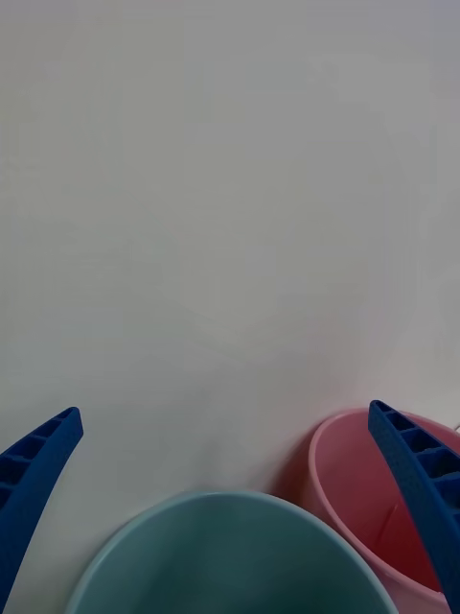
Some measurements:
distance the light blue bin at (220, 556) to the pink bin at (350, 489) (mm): 161
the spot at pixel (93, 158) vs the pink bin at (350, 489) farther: pink bin at (350, 489)
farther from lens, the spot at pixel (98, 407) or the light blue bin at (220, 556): light blue bin at (220, 556)
